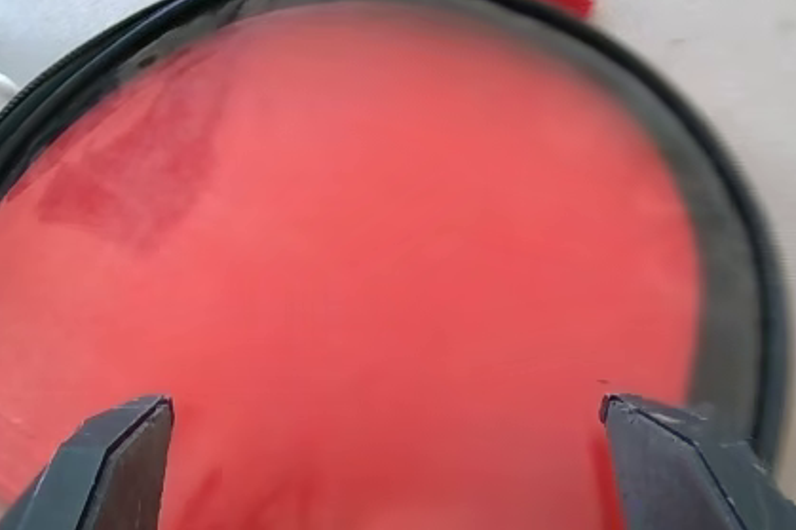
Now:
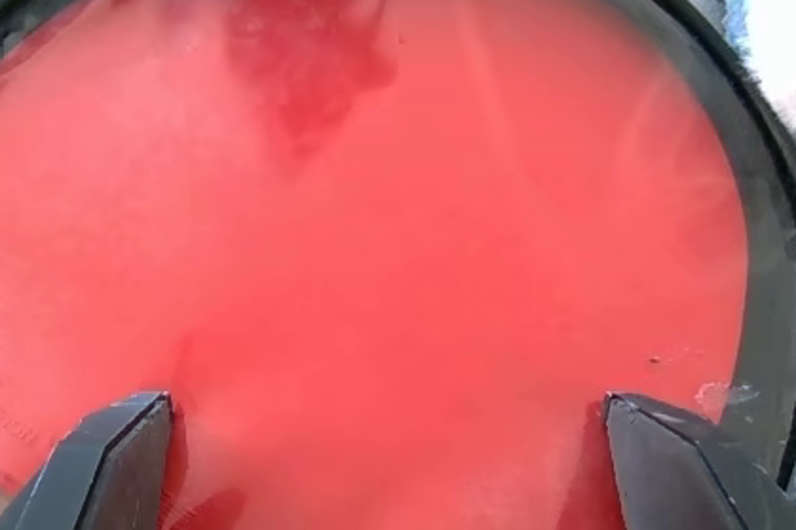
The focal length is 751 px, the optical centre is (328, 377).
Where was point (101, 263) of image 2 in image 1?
[125, 331]
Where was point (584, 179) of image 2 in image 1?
[548, 232]
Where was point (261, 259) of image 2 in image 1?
[260, 321]
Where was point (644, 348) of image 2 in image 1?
[607, 382]
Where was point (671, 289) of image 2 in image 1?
[631, 327]
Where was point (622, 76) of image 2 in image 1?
[582, 137]
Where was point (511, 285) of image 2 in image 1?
[483, 332]
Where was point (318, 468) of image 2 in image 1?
[311, 501]
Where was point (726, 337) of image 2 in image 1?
[685, 368]
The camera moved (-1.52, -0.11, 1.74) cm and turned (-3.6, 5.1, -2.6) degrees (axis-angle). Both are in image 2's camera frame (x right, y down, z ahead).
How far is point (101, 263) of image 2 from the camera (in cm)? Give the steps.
In image 1: (125, 331)
Lens distortion: small
Corrected for the turn = (125, 331) rotated by (3.6, -5.1, 2.6) degrees = (53, 270)
Parallax in x = 53 - 101 = -48 px
Pixels from centre = 53 - 328 = -275 px
Depth = (focal length * move right - pixels from centre * move ahead) / parallax = (751 * (-1.52) - (-275) * 1.74) / (-48) = (-1141.52 - (-478.5)) / (-48) = -663.02 / (-48) = 13.8 cm
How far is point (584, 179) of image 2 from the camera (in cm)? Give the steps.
In image 1: (548, 232)
Lens distortion: small
Corrected for the turn = (548, 232) rotated by (3.6, -5.1, 2.6) degrees = (487, 195)
Parallax in x = 487 - 584 = -97 px
Pixels from centre = 487 - 328 = 159 px
Depth = (focal length * move right - pixels from centre * move ahead) / parallax = (751 * (-1.52) - 159 * 1.74) / (-97) = (-1141.52 - 276.66) / (-97) = -1418.18 / (-97) = 14.6 cm
